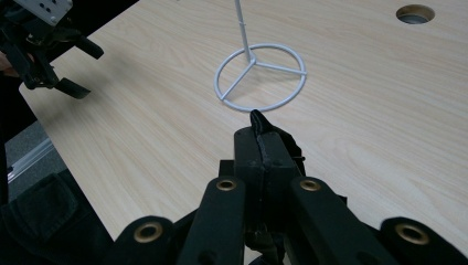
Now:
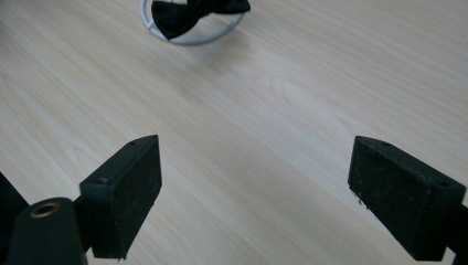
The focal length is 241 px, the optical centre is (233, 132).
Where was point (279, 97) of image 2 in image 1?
[345, 159]
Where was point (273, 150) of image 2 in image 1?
hidden
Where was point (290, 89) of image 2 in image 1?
[355, 151]
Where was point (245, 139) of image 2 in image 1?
hidden
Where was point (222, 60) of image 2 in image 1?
[287, 125]
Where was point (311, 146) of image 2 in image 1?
[384, 208]
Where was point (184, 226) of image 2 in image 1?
out of view
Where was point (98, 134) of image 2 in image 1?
[180, 190]
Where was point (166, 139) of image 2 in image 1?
hidden
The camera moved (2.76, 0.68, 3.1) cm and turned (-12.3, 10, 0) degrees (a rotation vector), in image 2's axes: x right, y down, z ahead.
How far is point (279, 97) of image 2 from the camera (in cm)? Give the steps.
Same point in image 1: (345, 159)
Lens distortion: small
Corrected for the turn = (345, 159) rotated by (12.3, -10, 0) degrees = (297, 107)
Shift in x = 297 − 279 = 18 px
Pixels from centre = 297 − 233 = 64 px
Depth = (focal length × move right − pixels from centre × move ahead) / shift = (241 × 2.76 − 64 × 3.1) / 18 = (665.16 − 198.4) / 18 = 466.76 / 18 = 25.9 cm
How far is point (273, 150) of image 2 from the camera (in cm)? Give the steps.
Same point in image 1: hidden, so can't triangulate
Depth by eye ≈ 23.1 cm
